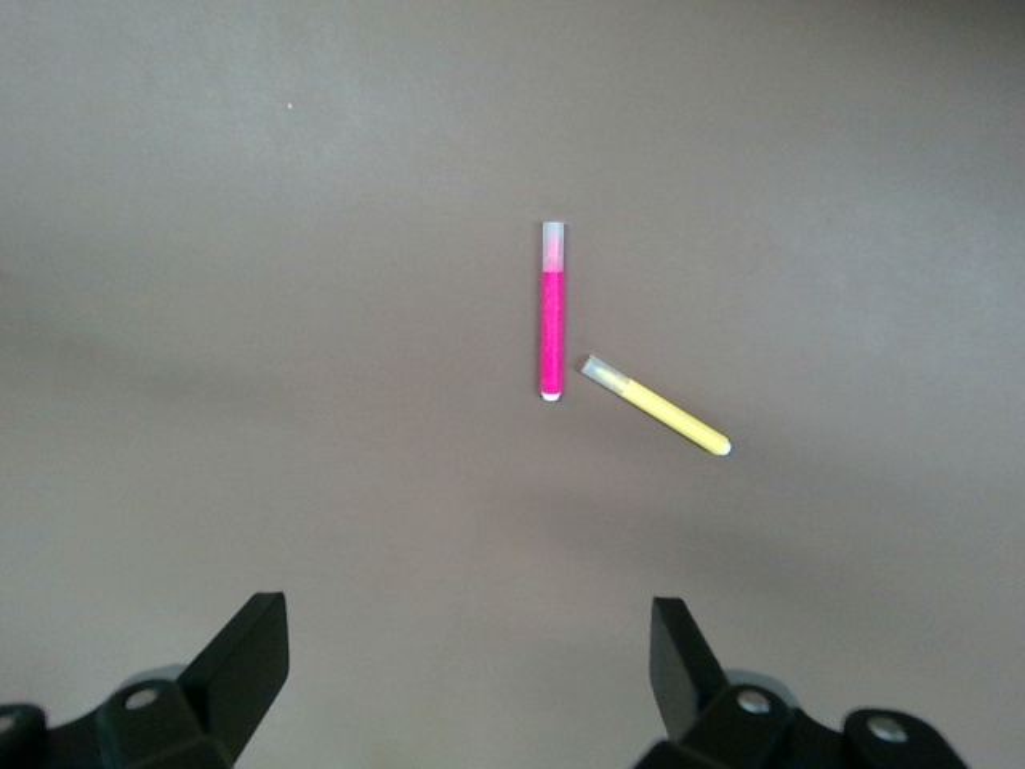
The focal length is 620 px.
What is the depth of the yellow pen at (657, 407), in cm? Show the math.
Actual span ~ 13.4 cm
Edges: (585, 362), (729, 452)
Span in pixels = sqrt((729 - 585)**2 + (452 - 362)**2) = 170 px
Depth = focal length * actual span / span in pixels = 620 * 13.4 / 170 = 48.9 cm
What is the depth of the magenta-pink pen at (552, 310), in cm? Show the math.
Actual span ~ 13.3 cm
Edges: (551, 401), (553, 221)
Span in pixels = sqrt((553 - 551)**2 + (401 - 221)**2) = 180 px
Depth = focal length * actual span / span in pixels = 620 * 13.3 / 180 = 45.8 cm
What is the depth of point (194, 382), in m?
0.479
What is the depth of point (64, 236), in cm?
45.5
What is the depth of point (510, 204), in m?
0.450
